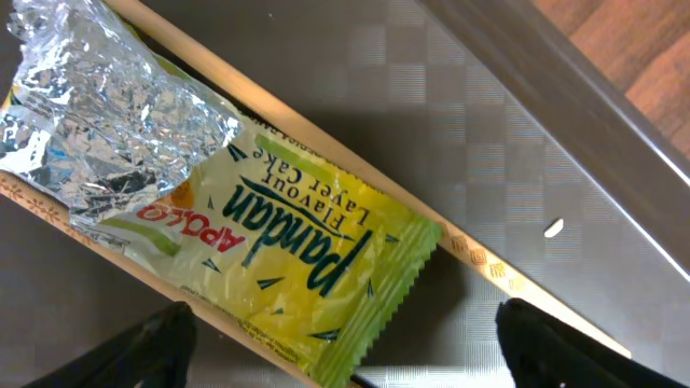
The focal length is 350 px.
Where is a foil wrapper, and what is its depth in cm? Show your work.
Pixel: (111, 123)
Edges: (33, 185), (143, 45)
Apparent size = √((143 − 33)² + (185 − 45)²) = 178 px
Actual size ≈ 5.0 cm
Depth = focal length × actual size ÷ apparent size = 350 × 5.0 ÷ 178 = 9.8 cm
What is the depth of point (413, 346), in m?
0.112
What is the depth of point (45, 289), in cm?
11.2
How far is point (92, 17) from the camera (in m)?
0.092
